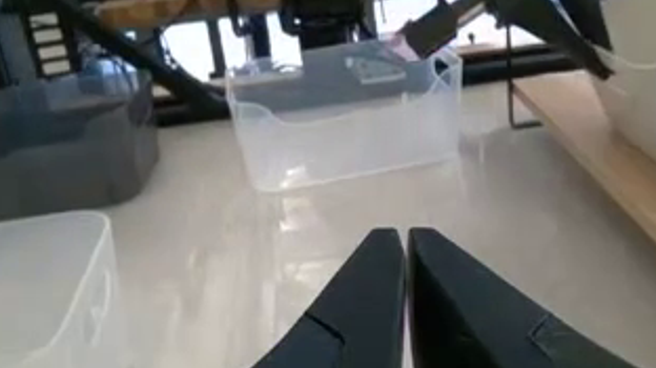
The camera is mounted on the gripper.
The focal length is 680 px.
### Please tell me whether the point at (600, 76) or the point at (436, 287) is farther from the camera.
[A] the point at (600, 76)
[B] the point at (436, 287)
[A] the point at (600, 76)

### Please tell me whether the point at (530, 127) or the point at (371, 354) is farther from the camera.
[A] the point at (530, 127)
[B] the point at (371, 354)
[A] the point at (530, 127)

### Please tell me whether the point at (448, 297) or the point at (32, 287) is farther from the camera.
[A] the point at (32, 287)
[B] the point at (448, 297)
[A] the point at (32, 287)

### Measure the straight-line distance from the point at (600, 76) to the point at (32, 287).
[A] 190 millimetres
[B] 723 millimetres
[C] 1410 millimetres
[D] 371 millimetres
[D] 371 millimetres

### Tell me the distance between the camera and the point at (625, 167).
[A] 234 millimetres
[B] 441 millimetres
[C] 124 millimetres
[B] 441 millimetres

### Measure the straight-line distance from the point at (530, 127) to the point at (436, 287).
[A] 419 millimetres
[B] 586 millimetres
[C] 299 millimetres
[B] 586 millimetres

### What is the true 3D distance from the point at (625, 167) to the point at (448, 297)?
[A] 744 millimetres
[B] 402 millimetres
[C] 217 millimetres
[B] 402 millimetres

